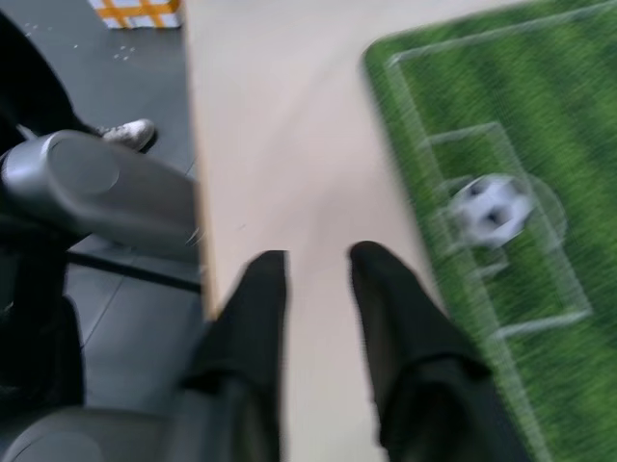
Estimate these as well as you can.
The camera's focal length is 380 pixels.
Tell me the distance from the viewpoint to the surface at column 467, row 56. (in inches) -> 6.9
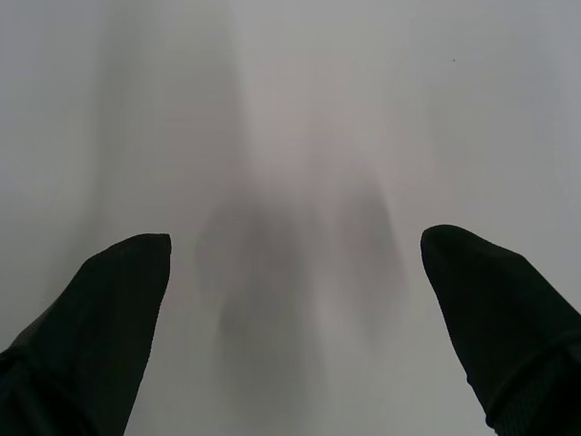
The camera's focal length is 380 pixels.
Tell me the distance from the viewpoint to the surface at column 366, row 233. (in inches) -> 5.4
